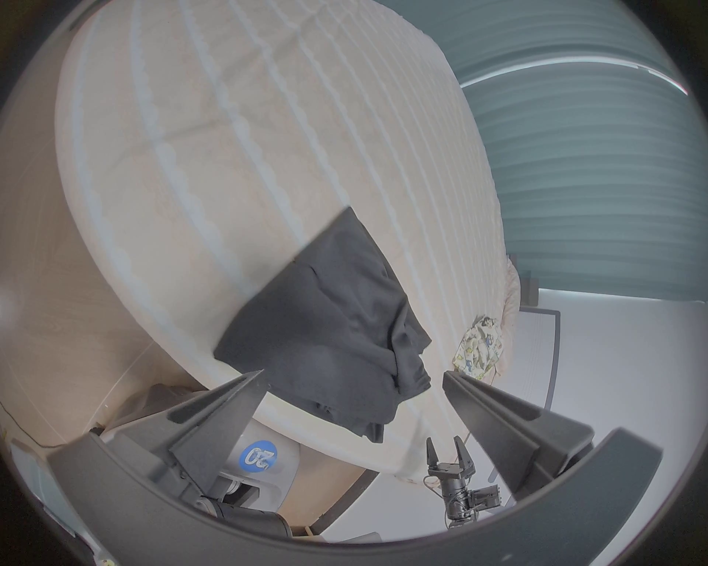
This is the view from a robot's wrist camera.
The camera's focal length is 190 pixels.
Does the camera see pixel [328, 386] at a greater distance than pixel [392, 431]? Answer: No.
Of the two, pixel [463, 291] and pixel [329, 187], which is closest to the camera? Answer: The nearer one is pixel [329, 187].
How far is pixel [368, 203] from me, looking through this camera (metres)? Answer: Looks like 0.256 m.
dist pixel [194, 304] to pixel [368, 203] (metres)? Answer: approx 0.237 m
